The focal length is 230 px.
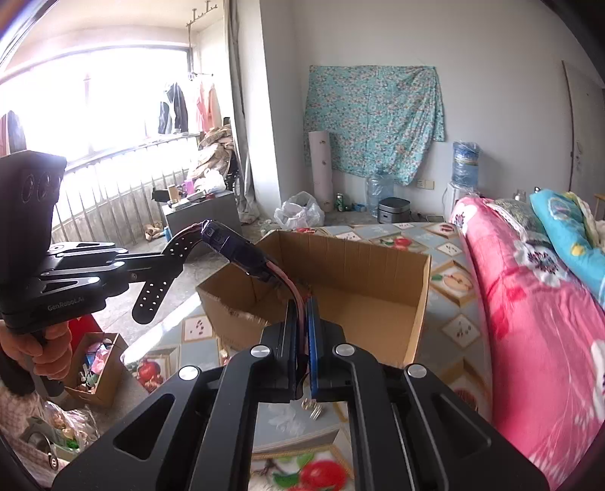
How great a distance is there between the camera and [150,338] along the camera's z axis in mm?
362

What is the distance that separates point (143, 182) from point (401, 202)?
263.7cm

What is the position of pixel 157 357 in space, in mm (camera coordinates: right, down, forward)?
(-253, 191, 324)

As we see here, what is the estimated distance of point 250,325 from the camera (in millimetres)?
255

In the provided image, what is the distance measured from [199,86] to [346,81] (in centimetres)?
153.4

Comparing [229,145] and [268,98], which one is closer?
[268,98]

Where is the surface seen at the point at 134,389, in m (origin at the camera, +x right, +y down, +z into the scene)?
(-0.763, 0.646, 0.721)

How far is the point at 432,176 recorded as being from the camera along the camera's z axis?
1.828 m

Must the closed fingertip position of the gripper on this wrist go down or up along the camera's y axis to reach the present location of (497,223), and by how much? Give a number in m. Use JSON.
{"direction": "up", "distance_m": 0.120}

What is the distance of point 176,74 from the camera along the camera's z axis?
1.860m

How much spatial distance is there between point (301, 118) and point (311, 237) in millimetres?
2082

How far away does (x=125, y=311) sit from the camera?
117.6cm

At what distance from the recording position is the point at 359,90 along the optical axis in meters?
1.732

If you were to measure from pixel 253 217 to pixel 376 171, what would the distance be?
123.8cm

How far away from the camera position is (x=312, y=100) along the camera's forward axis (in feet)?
6.467

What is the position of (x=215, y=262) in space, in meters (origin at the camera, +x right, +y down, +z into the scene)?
(-0.605, 0.091, 1.588)

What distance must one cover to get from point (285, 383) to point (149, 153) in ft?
9.290

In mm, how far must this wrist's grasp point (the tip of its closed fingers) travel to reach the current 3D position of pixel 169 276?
111

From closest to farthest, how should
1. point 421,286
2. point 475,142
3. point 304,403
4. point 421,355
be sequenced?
point 304,403, point 421,355, point 421,286, point 475,142

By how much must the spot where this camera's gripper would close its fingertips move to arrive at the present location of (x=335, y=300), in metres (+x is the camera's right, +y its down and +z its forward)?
(0.067, 0.060, 0.300)

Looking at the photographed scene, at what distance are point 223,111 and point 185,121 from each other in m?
0.562

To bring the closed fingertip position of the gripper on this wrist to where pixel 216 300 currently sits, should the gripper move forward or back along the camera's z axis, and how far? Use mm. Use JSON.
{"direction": "forward", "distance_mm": 146}

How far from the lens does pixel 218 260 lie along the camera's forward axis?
1.618 meters

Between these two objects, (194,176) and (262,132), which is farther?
(194,176)

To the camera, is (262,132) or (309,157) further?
(309,157)

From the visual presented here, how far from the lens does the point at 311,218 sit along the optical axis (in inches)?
75.68

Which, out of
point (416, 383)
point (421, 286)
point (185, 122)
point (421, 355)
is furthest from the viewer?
point (185, 122)
